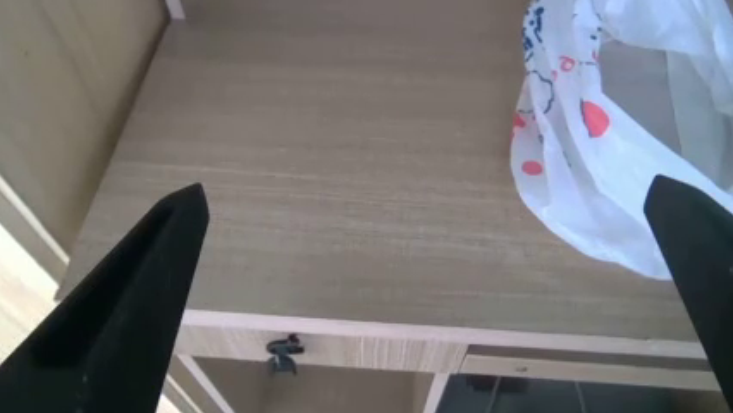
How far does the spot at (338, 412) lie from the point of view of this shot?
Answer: 36.5 inches
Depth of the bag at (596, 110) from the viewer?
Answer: 15.5 inches
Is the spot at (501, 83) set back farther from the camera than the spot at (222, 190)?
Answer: Yes
